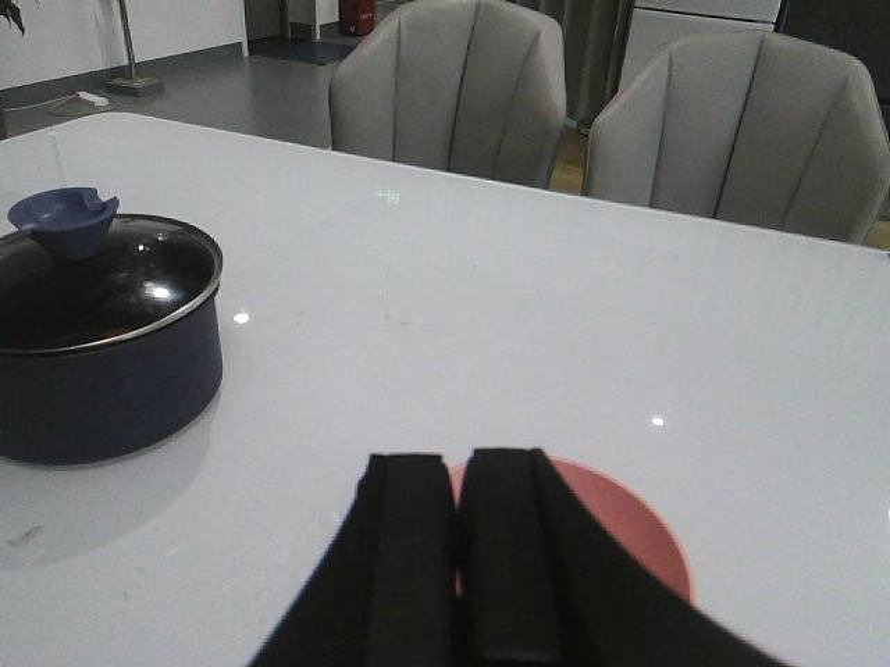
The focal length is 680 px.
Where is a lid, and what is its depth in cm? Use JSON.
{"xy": [156, 270], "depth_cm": 44.9}
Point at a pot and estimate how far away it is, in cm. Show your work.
Position in the image: (113, 357)
Edges: (111, 200), (111, 456)
Span in the image = 456 - 200 = 256 px
Physical span ≈ 15.9 cm
Depth = focal length × physical span / span in the image = 680 × 15.9 / 256 = 42.2 cm
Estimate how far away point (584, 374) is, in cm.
54.6
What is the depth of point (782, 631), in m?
0.356
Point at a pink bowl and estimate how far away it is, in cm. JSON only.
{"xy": [634, 524], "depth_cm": 34.8}
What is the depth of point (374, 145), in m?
1.430
